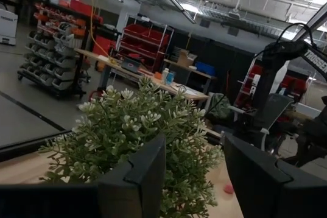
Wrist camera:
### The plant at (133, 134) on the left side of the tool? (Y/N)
Y

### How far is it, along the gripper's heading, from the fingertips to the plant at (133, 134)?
approx. 0.073 metres

